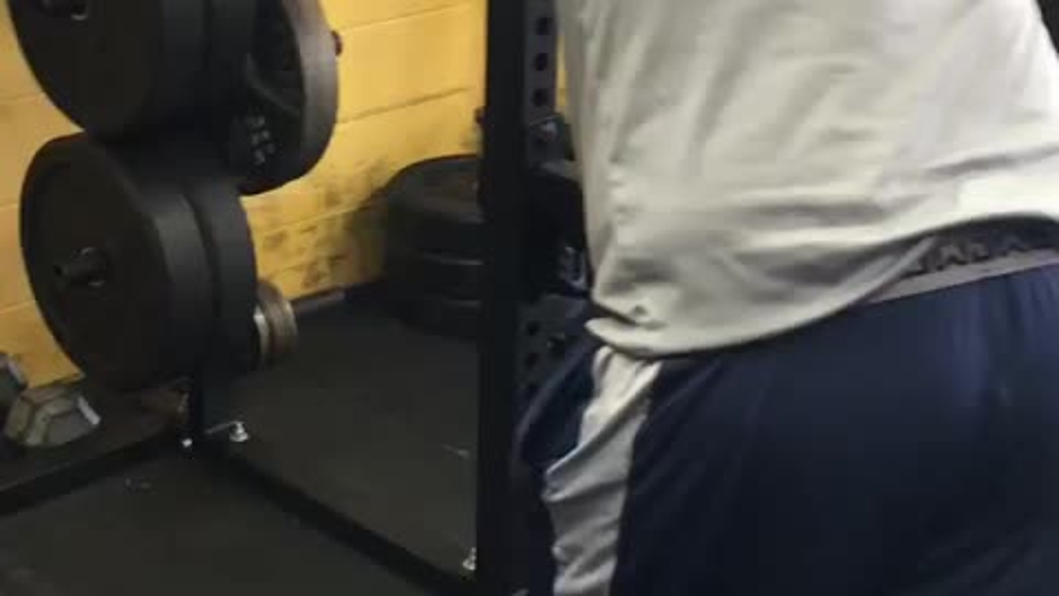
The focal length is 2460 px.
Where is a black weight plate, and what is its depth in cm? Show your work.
Position in the image: (129, 261)
Edges: (69, 137), (159, 380)
Apparent size = sqrt((159 - 69)^2 + (380 - 137)^2) = 259 px
Physical size: about 43.8 cm
Distance from the camera = focal length * physical size / apparent size = 2460 * 43.8 / 259 = 416.0 cm
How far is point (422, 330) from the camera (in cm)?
534.1
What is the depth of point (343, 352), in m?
5.241
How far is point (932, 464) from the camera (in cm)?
298.2
